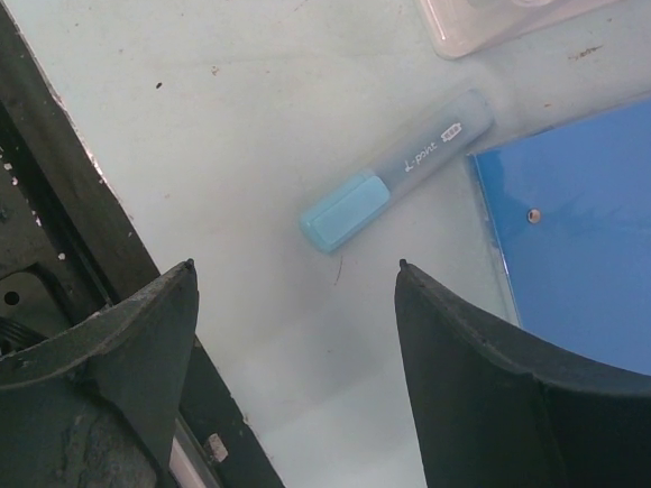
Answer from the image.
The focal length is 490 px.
[INFO] tool tip to the pale blue highlighter at 443,131 along axis: 10.9 centimetres
[INFO] sensor-to-blue plastic folder at 638,251 distance: 26.8 centimetres
[INFO] the pale blue highlighter at 443,131 L/R of the jaws: Right
[INFO] the blue plastic folder at 638,251 horizontal side vs hand: Right
